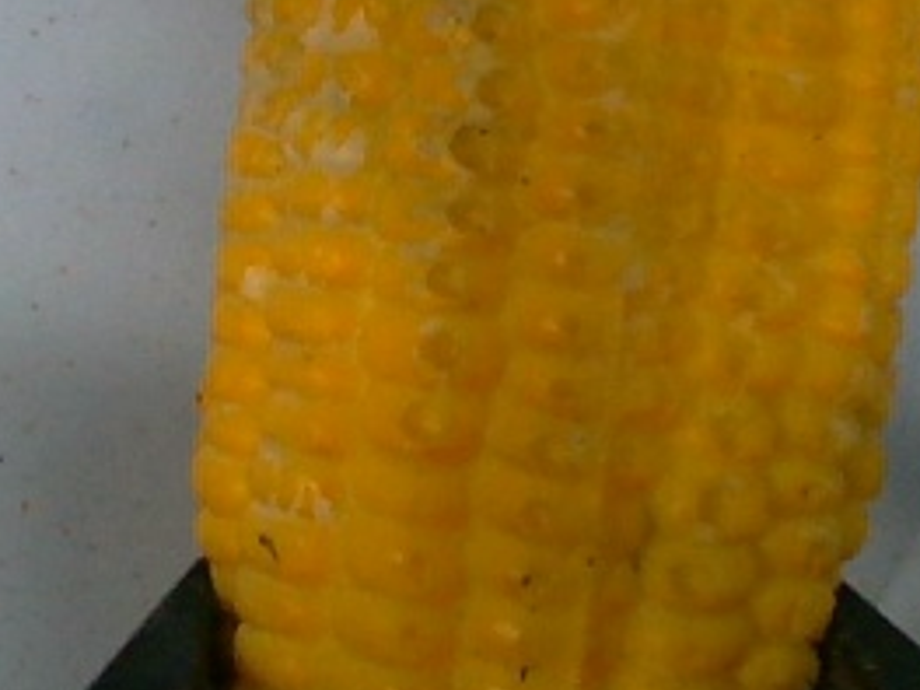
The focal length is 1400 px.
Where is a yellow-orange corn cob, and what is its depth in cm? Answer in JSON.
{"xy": [585, 89], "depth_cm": 7.9}
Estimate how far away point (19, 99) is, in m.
0.13
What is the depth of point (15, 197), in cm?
12.9
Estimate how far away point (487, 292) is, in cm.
8.0
